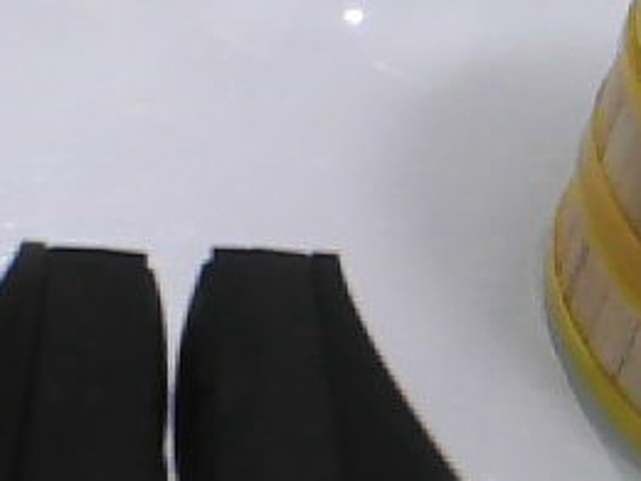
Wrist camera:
Comparing point x=139, y=420 and point x=543, y=275, the more distant object is point x=543, y=275.
The camera is separated from point x=72, y=400 by 9 centimetres.
The range from the camera to point x=538, y=309 is 52 centimetres.
When point x=314, y=235 and point x=18, y=390 are compared by camera distance, the farther is point x=314, y=235.
The distance from the camera to point x=3, y=11 comes out to 61 centimetres.
The 3D distance between point x=538, y=309 and point x=3, y=11 comes to 30 centimetres.
